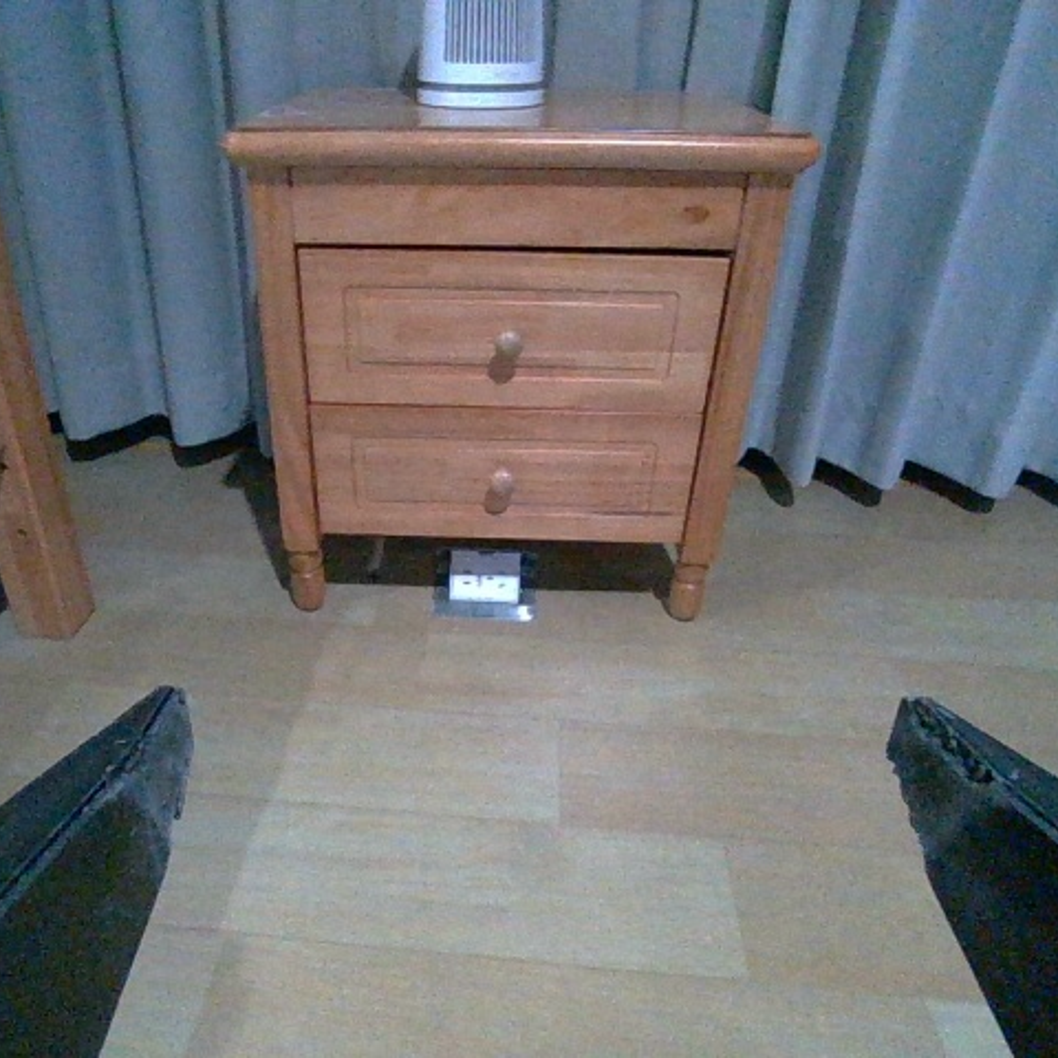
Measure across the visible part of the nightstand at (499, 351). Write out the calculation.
Physical span ≈ 44.2 cm
Endpoints: (263, 345), (757, 359)
Apparent span = √((757 - 263)² + (359 - 345)²) = 494 px
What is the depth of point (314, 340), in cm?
79.7
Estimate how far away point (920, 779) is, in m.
0.096
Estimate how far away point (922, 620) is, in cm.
97.2
